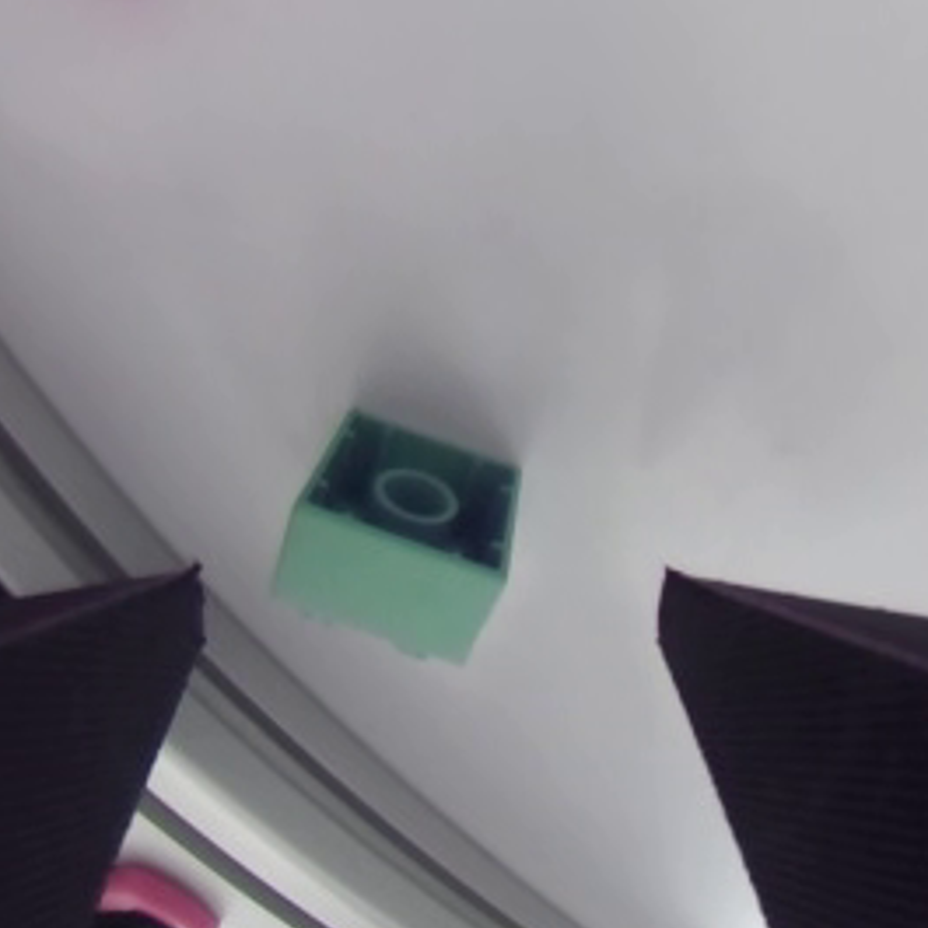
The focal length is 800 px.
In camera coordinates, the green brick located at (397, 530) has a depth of 12 centimeters.
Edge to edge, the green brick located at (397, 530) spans 3 centimeters.
